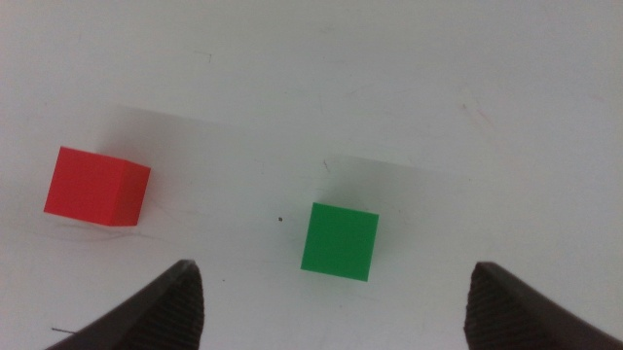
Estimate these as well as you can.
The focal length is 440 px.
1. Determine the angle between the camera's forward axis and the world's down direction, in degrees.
6
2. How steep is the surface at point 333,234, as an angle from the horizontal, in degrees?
1
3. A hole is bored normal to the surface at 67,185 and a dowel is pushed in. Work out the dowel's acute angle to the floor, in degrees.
82
